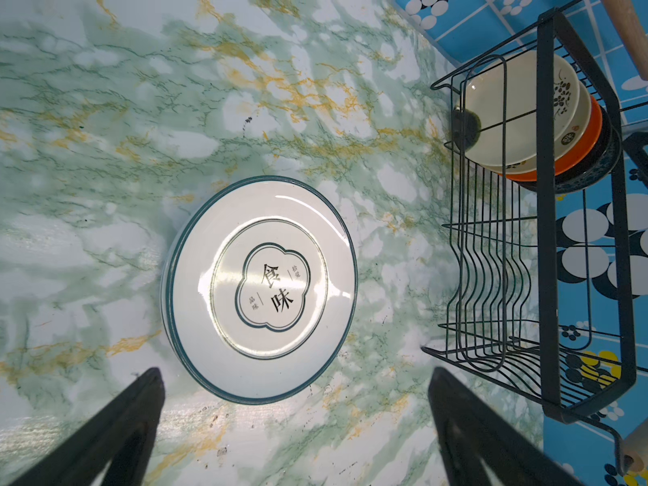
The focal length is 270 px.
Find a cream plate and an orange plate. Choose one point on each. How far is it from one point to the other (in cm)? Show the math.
Cream plate: pixel (260, 276), depth ≈ 24.3 cm
Orange plate: pixel (570, 159), depth ≈ 41.5 cm
Offset across the image ≈ 47.6 cm
Depth offset = 41.5 - 24.3 = 17.2 cm
Total distance = √(offset across the image² + depth offset²) = √(47.6² + 17.2²) = 50.6 cm
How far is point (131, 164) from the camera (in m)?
0.22
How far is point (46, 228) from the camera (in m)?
0.19
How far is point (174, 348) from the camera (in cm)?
19.8
